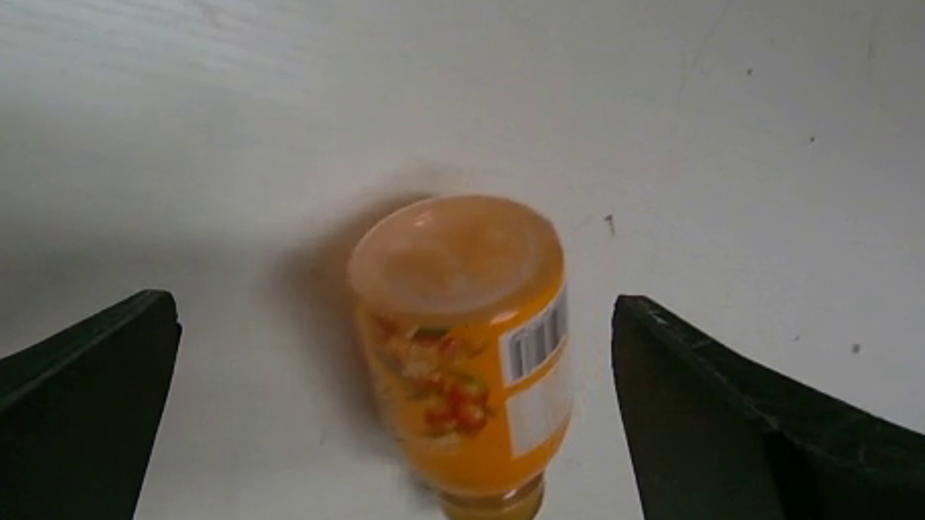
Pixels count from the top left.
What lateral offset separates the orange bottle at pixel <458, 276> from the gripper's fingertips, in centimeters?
right: 1.6 cm
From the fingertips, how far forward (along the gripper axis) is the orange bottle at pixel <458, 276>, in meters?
0.045 m
